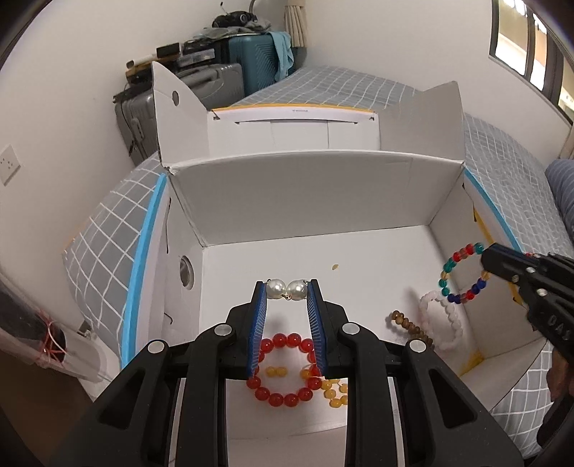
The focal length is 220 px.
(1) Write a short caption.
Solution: Robot grippers handling beaded bracelets at an open white box.
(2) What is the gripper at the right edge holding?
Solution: A multicoloured beaded bracelet
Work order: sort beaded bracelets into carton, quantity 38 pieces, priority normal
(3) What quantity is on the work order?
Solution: The work order lists 38 pieces.
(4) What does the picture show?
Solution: A black gripper reaches into an open white box holding several beaded bracelets, on a surface with a grey grid pattern, while another black gripper at the right holds a colourful beaded bracelet.
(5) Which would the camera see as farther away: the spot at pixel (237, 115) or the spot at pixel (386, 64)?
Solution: spot at pixel (386, 64)
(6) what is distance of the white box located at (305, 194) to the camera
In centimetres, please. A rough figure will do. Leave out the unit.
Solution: 22
